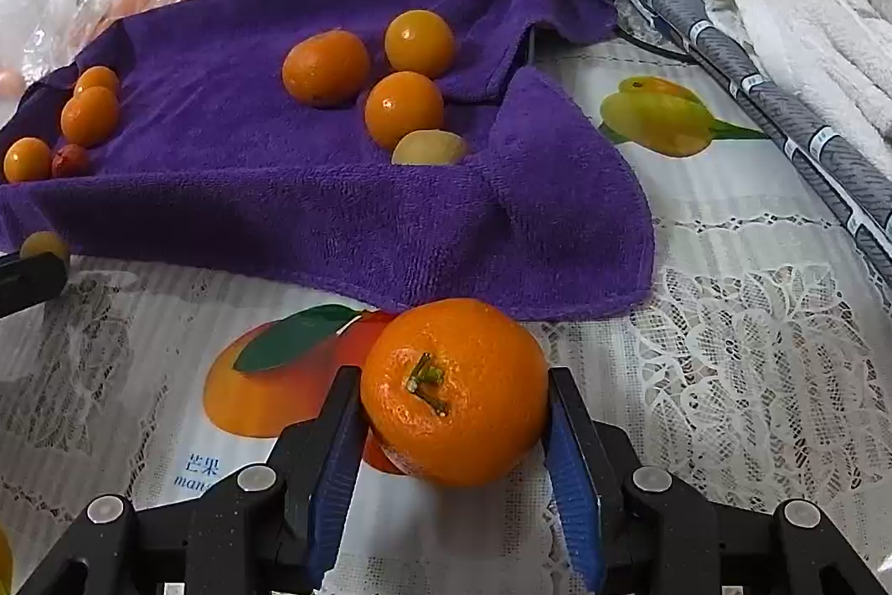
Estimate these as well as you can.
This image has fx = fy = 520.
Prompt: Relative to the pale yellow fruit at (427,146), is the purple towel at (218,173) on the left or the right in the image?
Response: left

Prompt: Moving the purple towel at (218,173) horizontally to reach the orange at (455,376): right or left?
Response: right

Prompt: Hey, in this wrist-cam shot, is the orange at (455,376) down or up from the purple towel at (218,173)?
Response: down

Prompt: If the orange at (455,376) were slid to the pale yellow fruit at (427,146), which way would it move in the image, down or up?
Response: up

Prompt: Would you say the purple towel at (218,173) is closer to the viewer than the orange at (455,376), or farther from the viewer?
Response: farther

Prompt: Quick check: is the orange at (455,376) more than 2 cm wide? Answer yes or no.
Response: Yes

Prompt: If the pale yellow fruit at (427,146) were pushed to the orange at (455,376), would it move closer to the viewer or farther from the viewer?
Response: closer

